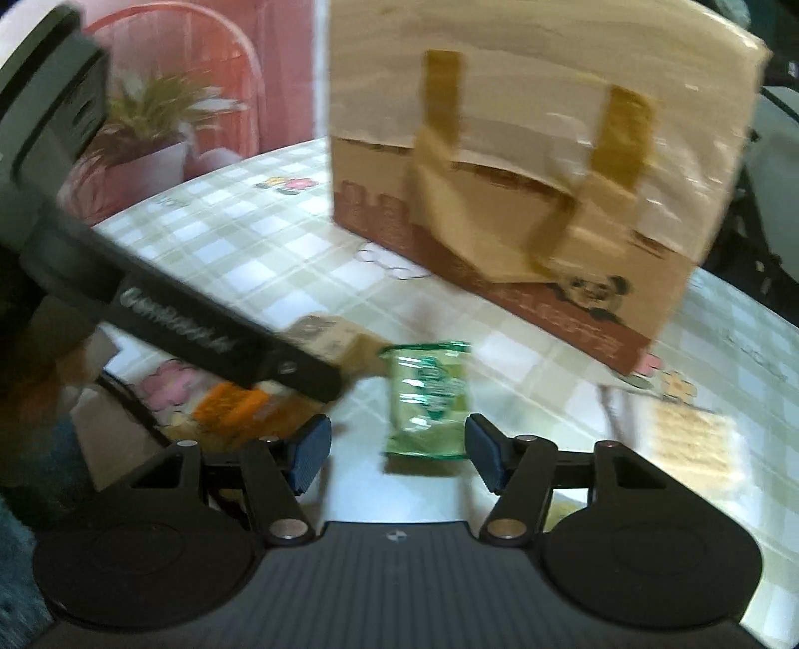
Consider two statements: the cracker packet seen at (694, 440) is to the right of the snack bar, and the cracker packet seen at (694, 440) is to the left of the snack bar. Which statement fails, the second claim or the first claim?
the second claim

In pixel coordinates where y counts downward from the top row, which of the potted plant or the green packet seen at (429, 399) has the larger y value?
the green packet

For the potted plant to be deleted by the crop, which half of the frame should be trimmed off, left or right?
left

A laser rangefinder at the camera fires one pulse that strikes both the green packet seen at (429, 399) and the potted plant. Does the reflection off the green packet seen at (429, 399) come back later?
no

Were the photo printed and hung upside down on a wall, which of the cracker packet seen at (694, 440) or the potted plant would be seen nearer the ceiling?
the cracker packet

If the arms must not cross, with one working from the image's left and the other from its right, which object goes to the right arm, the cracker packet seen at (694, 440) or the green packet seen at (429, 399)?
the cracker packet

